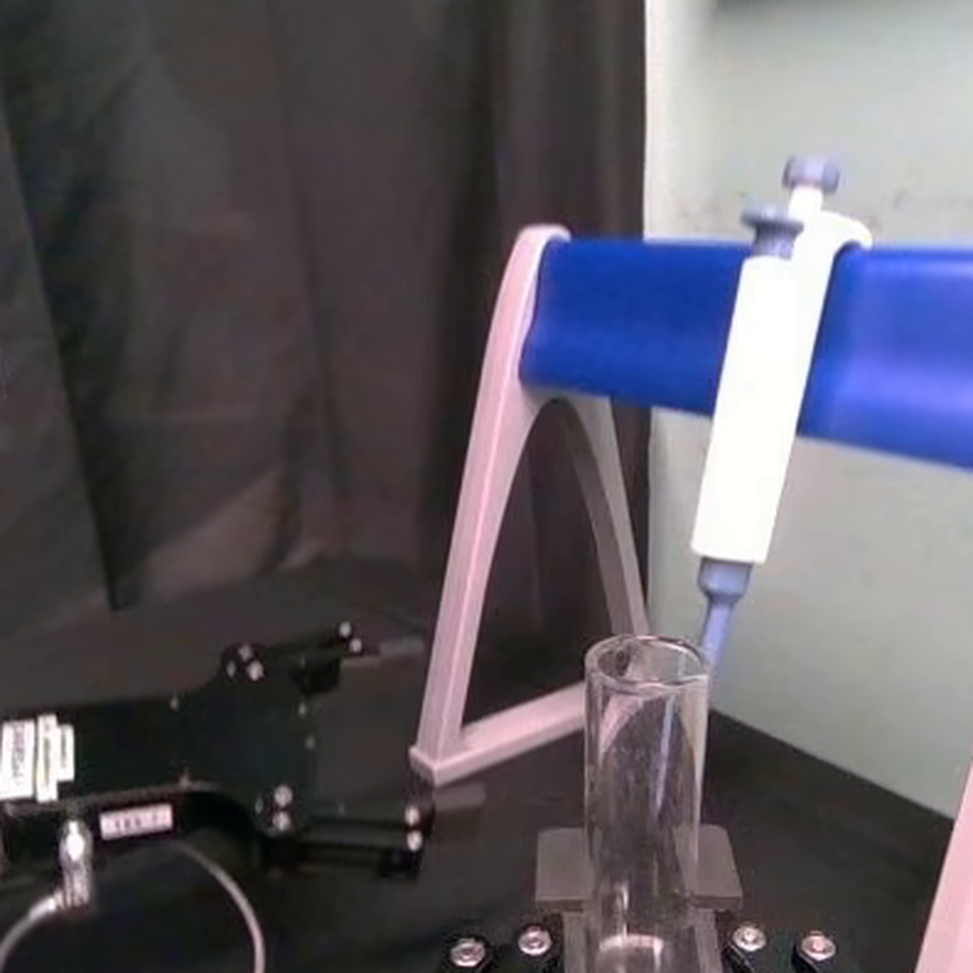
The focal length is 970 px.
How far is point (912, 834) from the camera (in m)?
0.476
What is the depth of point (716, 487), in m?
0.335
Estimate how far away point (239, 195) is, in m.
0.693
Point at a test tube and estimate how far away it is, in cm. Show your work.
Location: (662, 691)
Edge pixels: (588, 846), (696, 846)
Size in pixels = 696 - 588 = 108 px
True size ≈ 1.6 cm
Depth = focal length * true size / size in pixels = 970 * 1.6 / 108 = 14.4 cm
